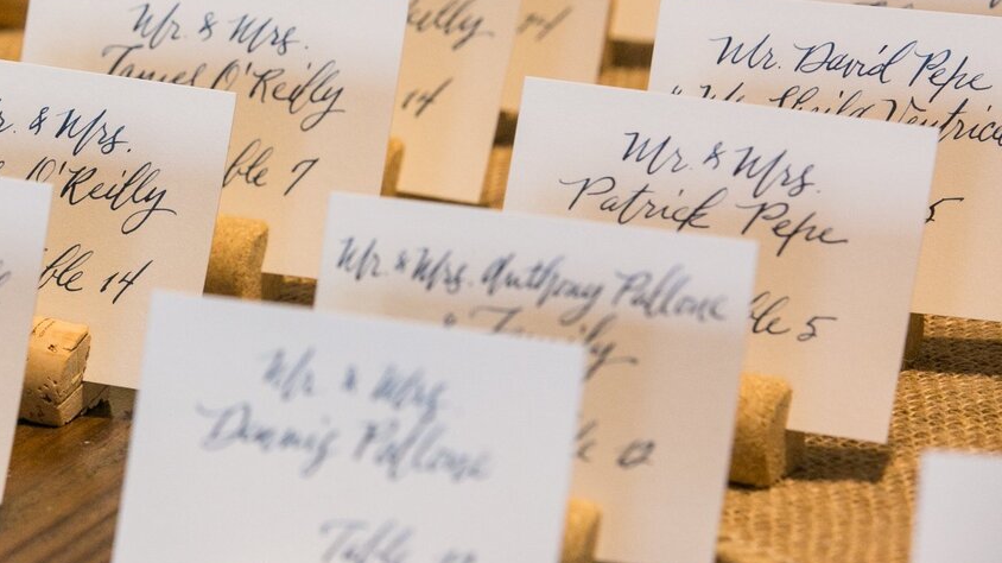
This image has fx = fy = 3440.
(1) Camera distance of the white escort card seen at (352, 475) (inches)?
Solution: 25 in
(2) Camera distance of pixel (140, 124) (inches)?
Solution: 28 in
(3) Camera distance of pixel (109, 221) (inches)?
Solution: 28 in
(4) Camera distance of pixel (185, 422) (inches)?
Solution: 25 in
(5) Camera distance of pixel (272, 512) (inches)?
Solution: 25 in
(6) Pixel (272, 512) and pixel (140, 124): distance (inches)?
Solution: 4 in
